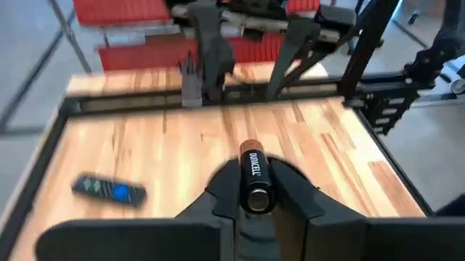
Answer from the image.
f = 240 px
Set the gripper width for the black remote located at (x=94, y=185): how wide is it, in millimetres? Maybe 38 millimetres.
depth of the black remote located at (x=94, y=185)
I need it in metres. Maybe 0.45 metres.
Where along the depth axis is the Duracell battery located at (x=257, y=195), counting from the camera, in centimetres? Its depth is about 8 centimetres.
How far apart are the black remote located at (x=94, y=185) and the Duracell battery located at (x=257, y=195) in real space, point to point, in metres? Straight line: 0.47 metres.
